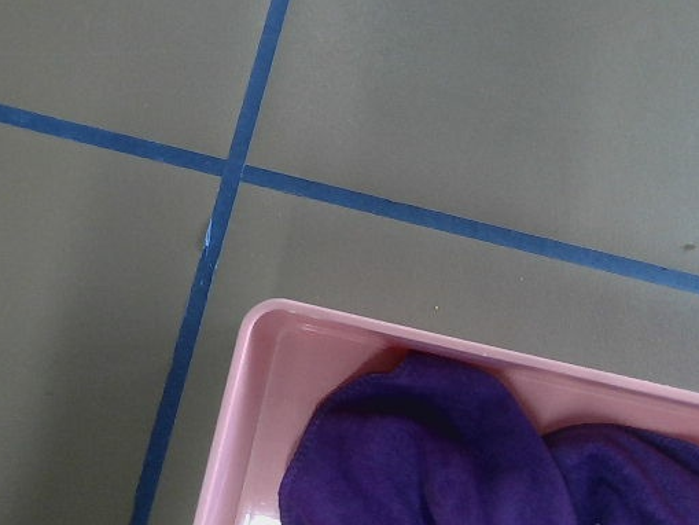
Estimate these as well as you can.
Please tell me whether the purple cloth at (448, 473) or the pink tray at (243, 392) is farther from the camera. the purple cloth
